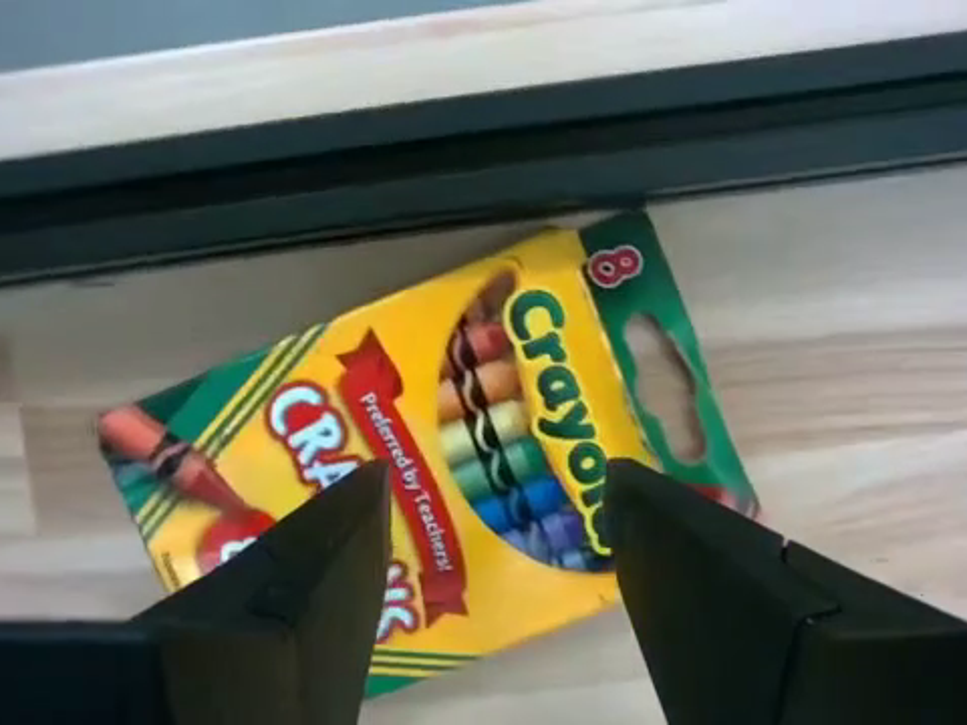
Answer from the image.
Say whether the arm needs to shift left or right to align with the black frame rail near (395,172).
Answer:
left
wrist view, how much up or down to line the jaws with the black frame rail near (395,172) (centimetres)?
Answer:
4.8 up
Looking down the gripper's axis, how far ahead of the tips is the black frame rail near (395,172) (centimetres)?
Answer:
2.6
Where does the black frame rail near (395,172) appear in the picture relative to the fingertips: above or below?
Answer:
above
